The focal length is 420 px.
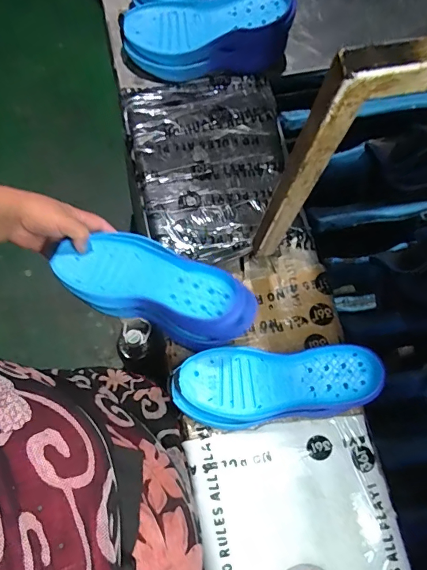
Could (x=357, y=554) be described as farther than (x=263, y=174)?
No

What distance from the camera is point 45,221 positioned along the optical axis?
51.0 centimetres

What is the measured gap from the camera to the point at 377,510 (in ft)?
1.73

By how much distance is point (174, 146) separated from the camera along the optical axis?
68.7 cm

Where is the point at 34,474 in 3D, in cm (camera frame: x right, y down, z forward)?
(-10.1, 10.8, 21.8)

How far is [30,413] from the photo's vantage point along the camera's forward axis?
0.784 ft

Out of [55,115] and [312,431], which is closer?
[312,431]

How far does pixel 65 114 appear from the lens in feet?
5.71

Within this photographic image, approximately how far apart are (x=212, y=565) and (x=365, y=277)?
47.6 cm

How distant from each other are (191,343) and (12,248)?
1.01 metres

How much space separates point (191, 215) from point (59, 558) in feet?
1.68

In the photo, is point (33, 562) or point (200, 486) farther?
point (200, 486)

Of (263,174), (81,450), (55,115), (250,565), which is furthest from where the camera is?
(55,115)

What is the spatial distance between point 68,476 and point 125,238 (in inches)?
14.71

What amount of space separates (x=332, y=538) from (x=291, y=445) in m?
0.13

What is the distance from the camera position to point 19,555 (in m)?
0.19

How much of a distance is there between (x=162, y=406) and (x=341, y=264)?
36.2 cm

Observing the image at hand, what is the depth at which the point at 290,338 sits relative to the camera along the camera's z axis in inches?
23.77

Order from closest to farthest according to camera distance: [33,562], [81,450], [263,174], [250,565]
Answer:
[33,562]
[81,450]
[250,565]
[263,174]

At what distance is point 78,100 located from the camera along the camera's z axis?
1739 mm

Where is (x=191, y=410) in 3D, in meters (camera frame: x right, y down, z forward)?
(-0.030, 0.164, 0.526)

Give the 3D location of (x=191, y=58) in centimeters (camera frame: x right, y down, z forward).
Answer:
(-4.0, -33.6, 71.2)

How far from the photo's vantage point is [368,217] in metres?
0.75
